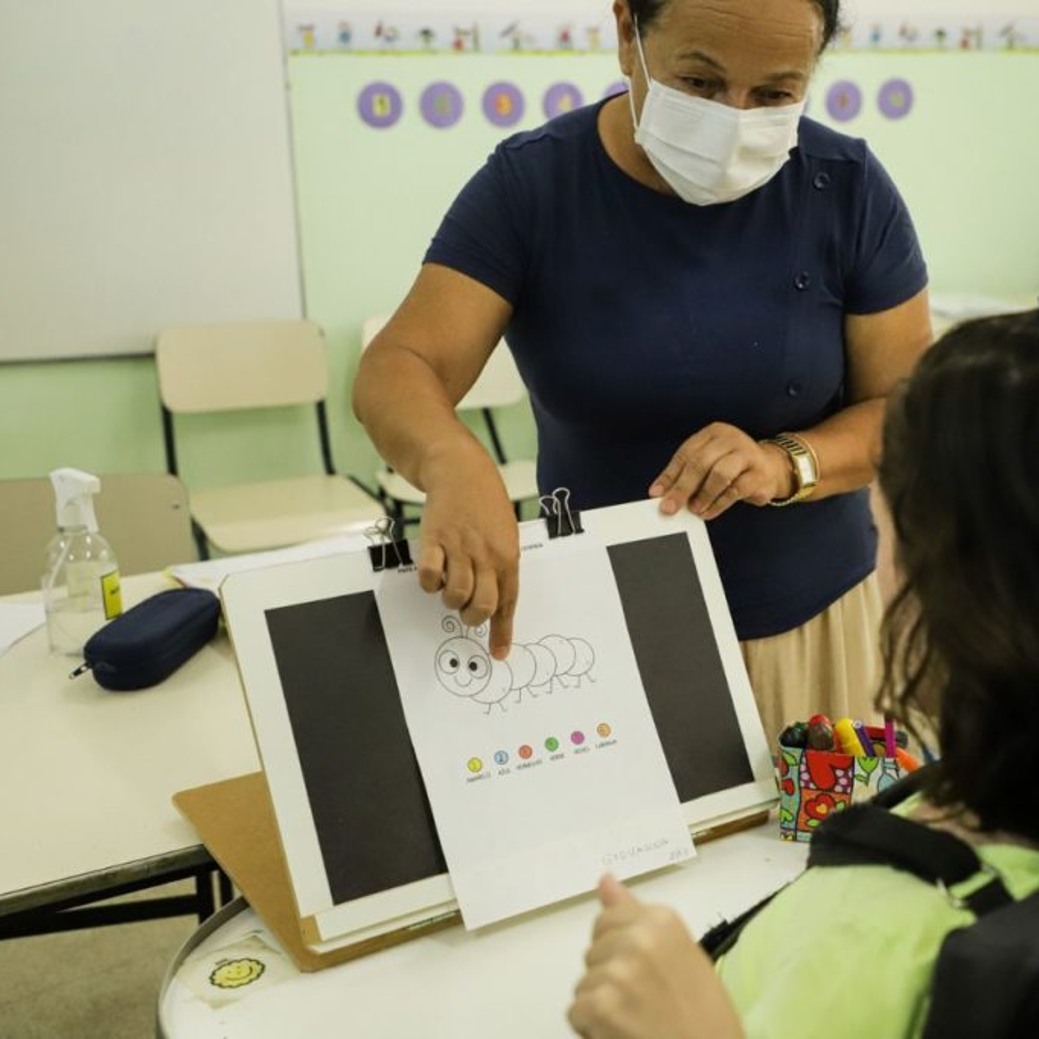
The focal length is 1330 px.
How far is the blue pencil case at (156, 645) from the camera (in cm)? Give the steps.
Endpoints: (74, 676), (205, 588)
Actual span ≈ 18.1 cm
Span in pixels = √((205 − 74)² + (676 − 588)²) = 158 px
Distance from the camera = focal length × actual span ÷ span in pixels = 1330 × 18.1 ÷ 158 = 152.4 cm
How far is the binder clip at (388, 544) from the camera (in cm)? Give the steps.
Endpoints: (390, 516), (390, 570)
Actual span ≈ 4.5 cm
Span in pixels = 570 − 516 = 54 px
Distance from the camera = focal length × actual span ÷ span in pixels = 1330 × 4.5 ÷ 54 = 110.8 cm
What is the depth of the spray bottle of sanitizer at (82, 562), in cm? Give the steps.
Endpoints: (63, 467), (82, 655)
Actual span ≈ 23.1 cm
Span in pixels = √((82 − 63)² + (655 − 467)²) = 189 px
Distance from the camera = focal length × actual span ÷ span in pixels = 1330 × 23.1 ÷ 189 = 162.6 cm
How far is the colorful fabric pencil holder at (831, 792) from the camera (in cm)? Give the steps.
Endpoints: (782, 773), (908, 773)
Actual span ≈ 11.1 cm
Span in pixels = 908 − 782 = 126 px
Distance from the camera = focal length × actual span ÷ span in pixels = 1330 × 11.1 ÷ 126 = 117.2 cm
